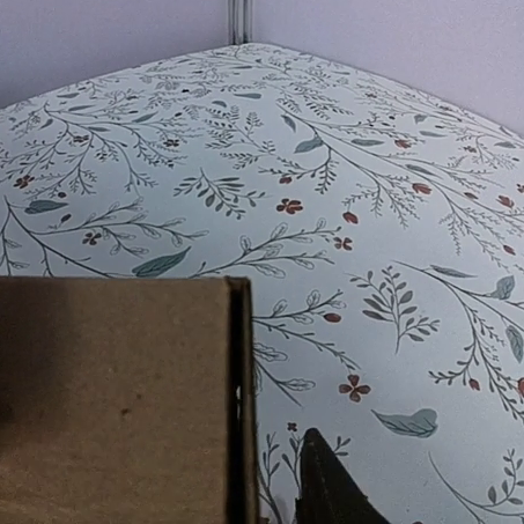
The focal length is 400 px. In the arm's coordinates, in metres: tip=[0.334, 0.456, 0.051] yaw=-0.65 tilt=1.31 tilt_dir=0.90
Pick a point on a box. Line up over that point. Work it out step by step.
Box: pixel (116, 417)
Where the gripper would land: (244, 447)
Gap right in the image ≈ -0.020 m
Gap up in the image ≈ -0.019 m (measured parallel to the ground, though from here the point appears above the landing spot)
Image right, in the arm's axes = (cos(yaw), sin(yaw)) = (cos(-0.65), sin(-0.65)) = (0.796, -0.605)
Image up, in the arm's axes = (-sin(yaw), cos(yaw)) = (0.605, 0.796)
Move = gap right · image right + gap up · image up = -0.020 · (0.796, -0.605) + (-0.019) · (0.605, 0.796) = (-0.027, -0.003) m
Target = tip + move = (0.334, 0.456) + (-0.027, -0.003) = (0.307, 0.453) m
Length of the move = √((-0.027)² + (-0.003)²) = 0.027 m
Lined up before moving (within 0.02 m)? 0.027 ≥ 0.02, so no
